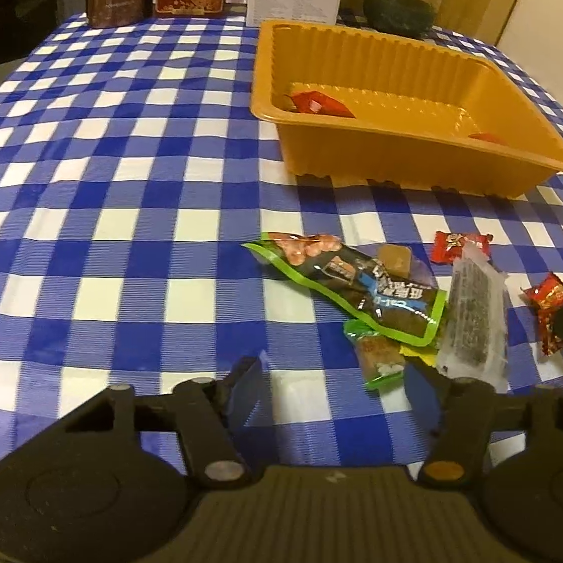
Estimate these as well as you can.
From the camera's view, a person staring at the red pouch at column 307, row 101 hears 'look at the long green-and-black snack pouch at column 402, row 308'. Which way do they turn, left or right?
right

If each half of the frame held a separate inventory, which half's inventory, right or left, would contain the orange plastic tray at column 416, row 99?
right

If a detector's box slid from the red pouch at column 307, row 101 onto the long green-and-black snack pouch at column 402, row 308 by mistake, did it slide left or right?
right

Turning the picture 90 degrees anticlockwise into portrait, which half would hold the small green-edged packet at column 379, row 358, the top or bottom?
top

